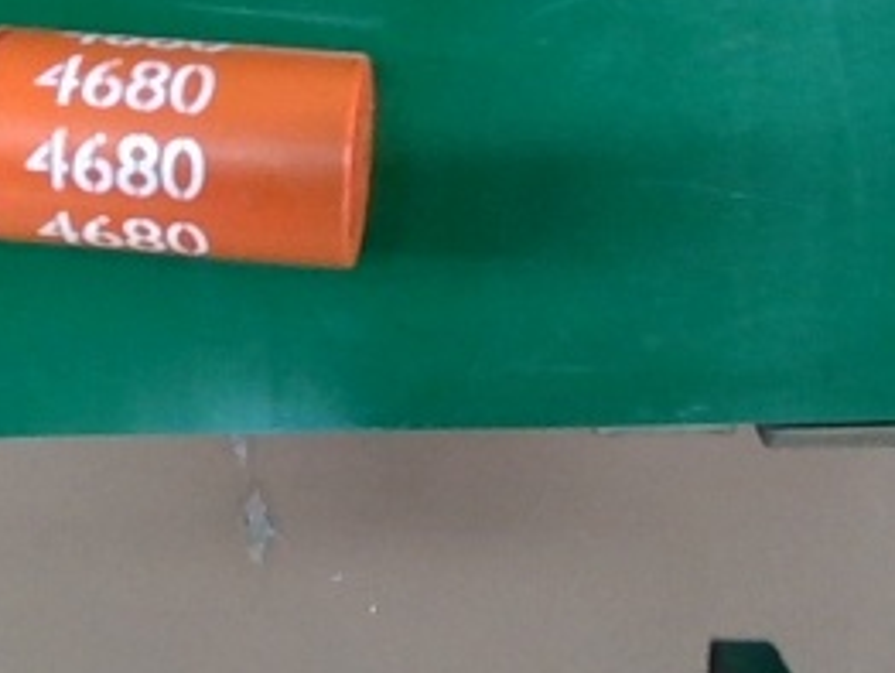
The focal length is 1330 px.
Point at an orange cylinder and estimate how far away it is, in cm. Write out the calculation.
Position in the image: (104, 138)
Opposite edges: (153, 251), (169, 43)
Size in the image = sqrt((169 - 153)**2 + (251 - 43)**2) = 209 px
True size ~ 4.1 cm
Depth = focal length * true size / size in the image = 1330 * 4.1 / 209 = 26.1 cm
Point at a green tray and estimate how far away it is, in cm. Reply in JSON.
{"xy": [739, 32], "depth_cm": 28.6}
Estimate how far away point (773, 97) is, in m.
0.288
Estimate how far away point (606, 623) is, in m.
0.395
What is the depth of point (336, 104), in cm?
25.1
